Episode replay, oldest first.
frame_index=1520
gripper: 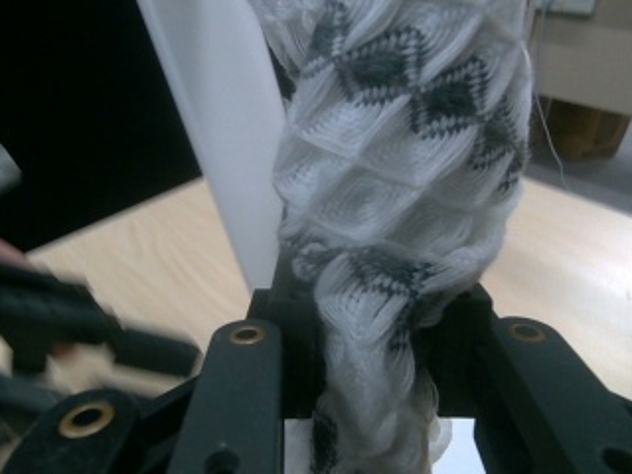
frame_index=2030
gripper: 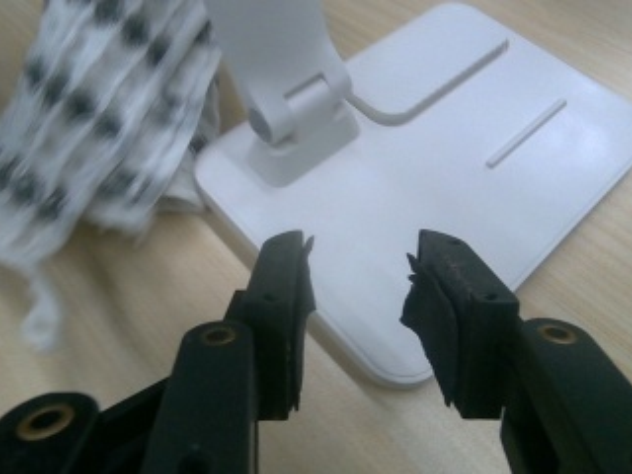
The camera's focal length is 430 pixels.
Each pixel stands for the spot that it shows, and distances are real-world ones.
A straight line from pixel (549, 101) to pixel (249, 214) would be 14.0 centimeters long.
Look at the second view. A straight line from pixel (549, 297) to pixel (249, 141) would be 13.0 centimeters long.
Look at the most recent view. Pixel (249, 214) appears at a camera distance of 15.9 centimeters.
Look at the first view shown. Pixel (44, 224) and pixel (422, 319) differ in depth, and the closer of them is pixel (422, 319).
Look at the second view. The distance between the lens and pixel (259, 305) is 7.3 centimeters.
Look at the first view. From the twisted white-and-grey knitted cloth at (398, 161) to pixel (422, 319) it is 2.9 centimeters.
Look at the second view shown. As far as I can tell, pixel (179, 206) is 18.1 centimeters from the camera.
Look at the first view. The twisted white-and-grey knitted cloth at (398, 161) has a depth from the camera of 6.9 centimeters.
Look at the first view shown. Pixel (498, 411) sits 6.6 centimeters from the camera.
